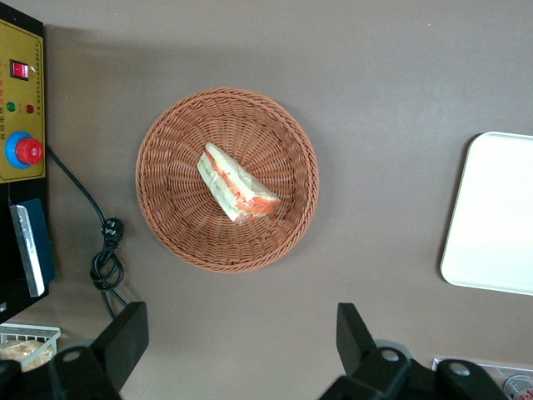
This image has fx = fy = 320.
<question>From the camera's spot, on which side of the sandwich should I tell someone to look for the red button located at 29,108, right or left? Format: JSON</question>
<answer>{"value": "left"}</answer>
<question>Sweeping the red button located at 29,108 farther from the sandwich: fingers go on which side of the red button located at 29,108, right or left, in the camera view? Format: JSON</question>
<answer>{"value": "right"}</answer>
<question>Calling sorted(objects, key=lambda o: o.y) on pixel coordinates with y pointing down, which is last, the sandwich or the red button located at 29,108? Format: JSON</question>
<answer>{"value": "the sandwich"}</answer>
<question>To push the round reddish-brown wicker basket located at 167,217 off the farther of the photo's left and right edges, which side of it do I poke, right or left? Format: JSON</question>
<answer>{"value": "left"}</answer>
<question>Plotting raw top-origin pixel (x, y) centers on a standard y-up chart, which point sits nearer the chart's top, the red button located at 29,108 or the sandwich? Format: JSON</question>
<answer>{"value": "the sandwich"}</answer>
